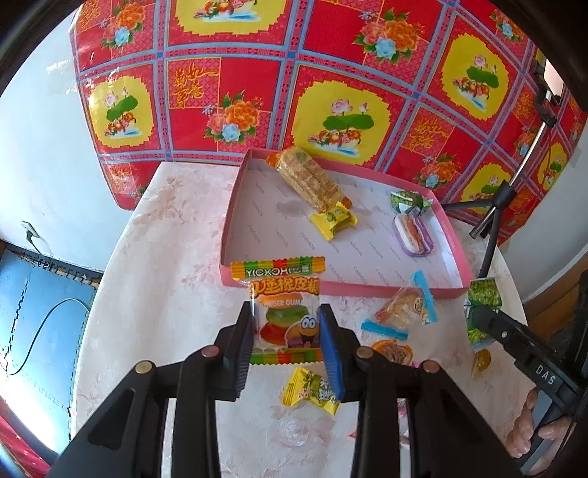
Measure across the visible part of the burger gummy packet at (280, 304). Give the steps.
True size: about 5.5 cm
Endpoints: (277, 259), (285, 363)
Size in pixels = sqrt((285 - 277)^2 + (363 - 259)^2) = 104 px
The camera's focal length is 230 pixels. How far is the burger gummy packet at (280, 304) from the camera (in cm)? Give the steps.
Distance = focal length * true size / size in pixels = 230 * 5.5 / 104 = 12.2 cm
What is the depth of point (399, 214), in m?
0.288
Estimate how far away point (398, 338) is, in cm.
19.8
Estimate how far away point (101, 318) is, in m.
0.151
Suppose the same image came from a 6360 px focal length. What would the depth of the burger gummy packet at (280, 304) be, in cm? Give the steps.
Distance = focal length * true size / size in pixels = 6360 * 5.5 / 104 = 336.3 cm
